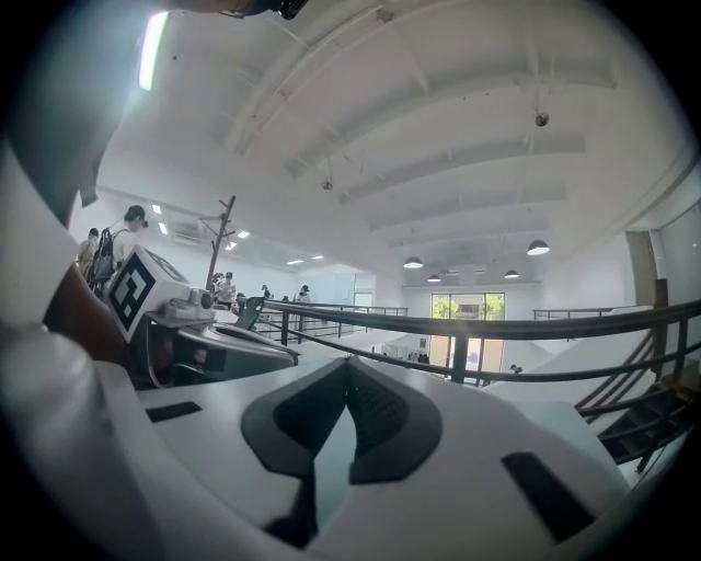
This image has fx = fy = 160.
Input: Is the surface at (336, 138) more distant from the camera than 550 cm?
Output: no
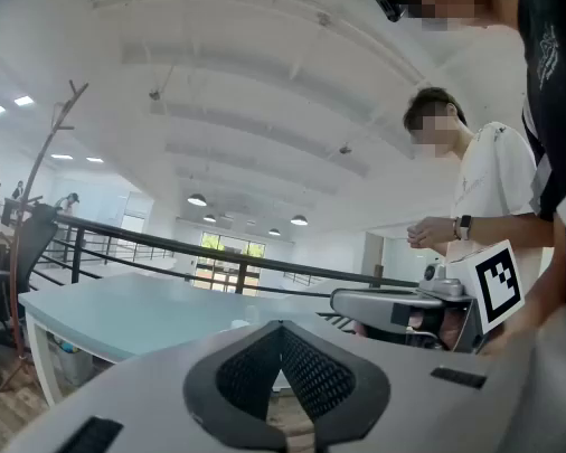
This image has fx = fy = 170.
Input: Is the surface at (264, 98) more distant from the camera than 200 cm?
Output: yes
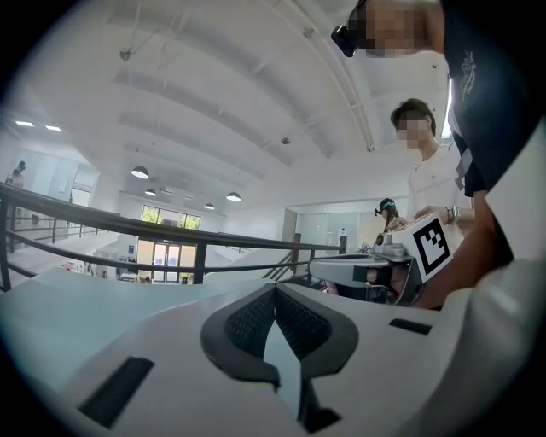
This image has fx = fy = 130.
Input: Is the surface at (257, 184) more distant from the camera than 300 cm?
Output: yes
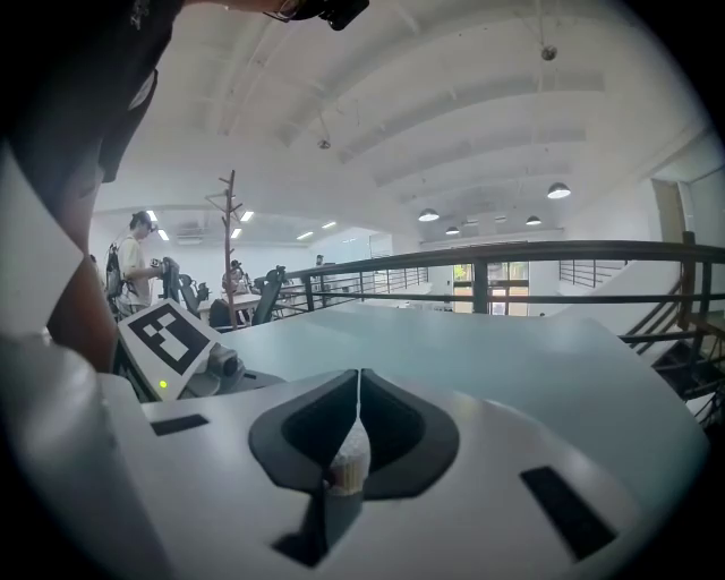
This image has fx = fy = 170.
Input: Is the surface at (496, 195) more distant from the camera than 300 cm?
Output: yes
